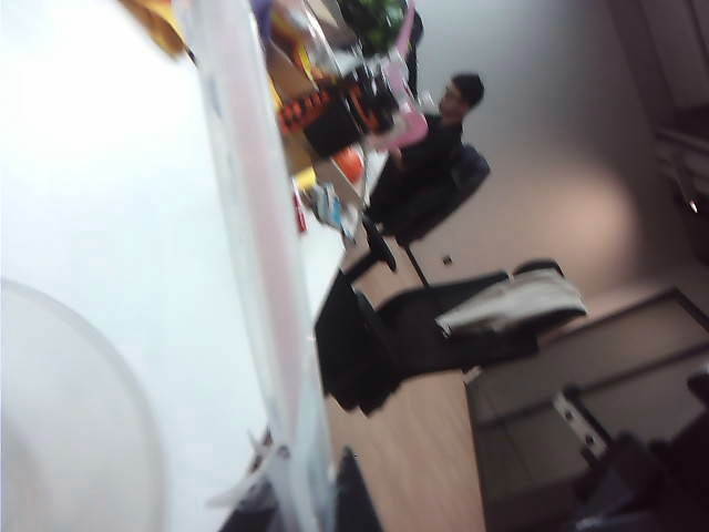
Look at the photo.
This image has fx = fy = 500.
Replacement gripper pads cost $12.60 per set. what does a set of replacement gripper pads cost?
A set costs $12.60.
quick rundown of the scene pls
It's a blurry, tilted view of an indoor room with a white table and a cluster of colorful items on it. Someone in dark clothes is sitting beyond the table, and there's an empty black chair with a light-colored cloth over it.
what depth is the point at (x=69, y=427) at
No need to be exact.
~0.3 meters
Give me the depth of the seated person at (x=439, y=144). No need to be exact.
~2.9 meters
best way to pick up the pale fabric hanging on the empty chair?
Pinch a loose fold of it and lift slowly so it doesn't snag or drag the chair along.
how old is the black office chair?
Can't tell the chair's age from a photo.
